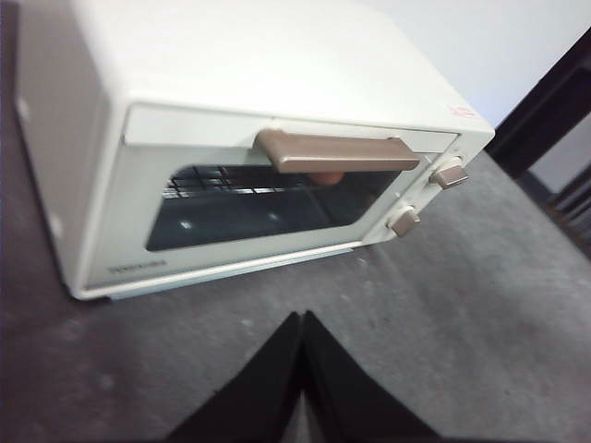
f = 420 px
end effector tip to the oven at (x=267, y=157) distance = 0.14m
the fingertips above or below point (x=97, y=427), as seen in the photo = above
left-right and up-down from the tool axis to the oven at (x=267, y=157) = left: 0.02m, up: 0.02m
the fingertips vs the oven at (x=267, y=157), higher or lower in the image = lower
